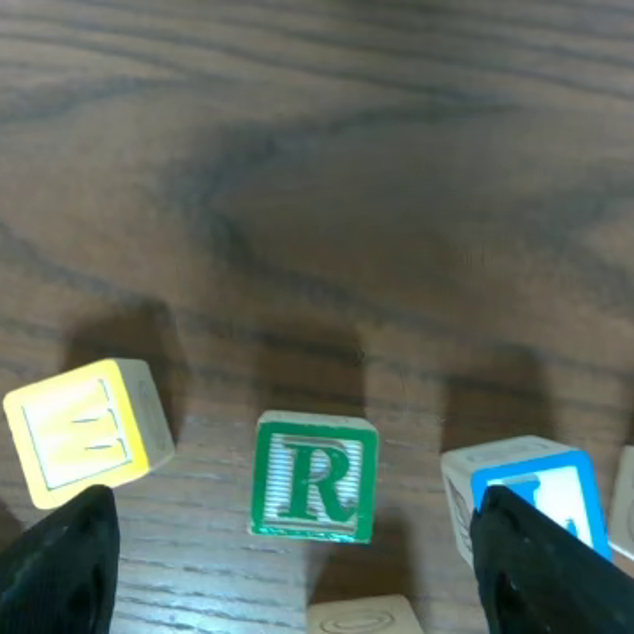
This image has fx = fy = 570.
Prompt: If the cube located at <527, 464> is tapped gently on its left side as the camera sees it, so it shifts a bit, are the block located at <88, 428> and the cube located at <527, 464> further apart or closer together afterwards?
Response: further apart

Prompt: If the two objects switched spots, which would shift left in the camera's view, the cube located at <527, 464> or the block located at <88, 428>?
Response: the cube

